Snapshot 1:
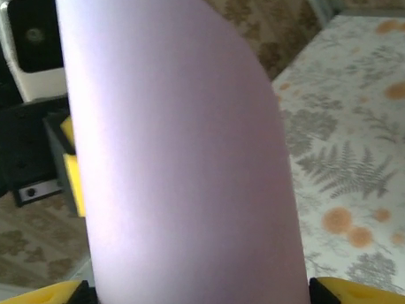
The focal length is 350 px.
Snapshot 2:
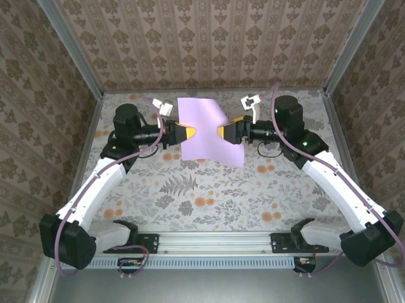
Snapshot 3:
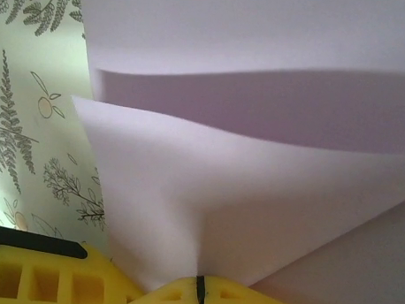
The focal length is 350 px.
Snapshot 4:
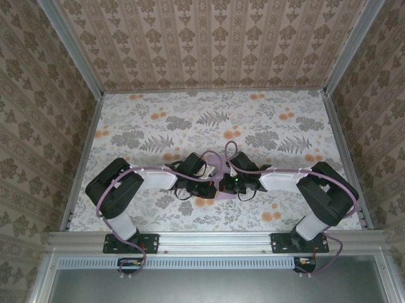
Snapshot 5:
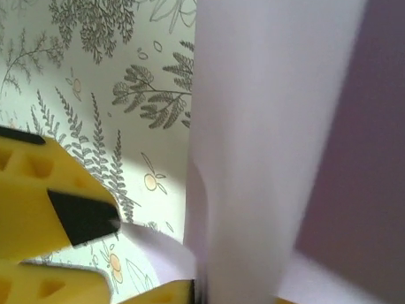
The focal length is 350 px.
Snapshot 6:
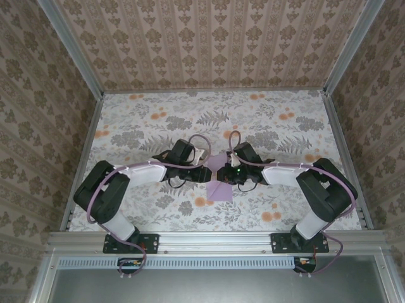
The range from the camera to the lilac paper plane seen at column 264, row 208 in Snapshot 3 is 7.9cm.
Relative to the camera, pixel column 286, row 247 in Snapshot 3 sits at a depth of 7.9cm.
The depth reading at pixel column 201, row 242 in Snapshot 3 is 9.1cm.
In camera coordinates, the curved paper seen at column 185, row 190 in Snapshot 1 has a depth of 7.4cm.
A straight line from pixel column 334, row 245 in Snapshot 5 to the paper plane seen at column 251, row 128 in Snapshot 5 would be 4.2cm long.
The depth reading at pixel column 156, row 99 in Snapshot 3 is 9.1cm.
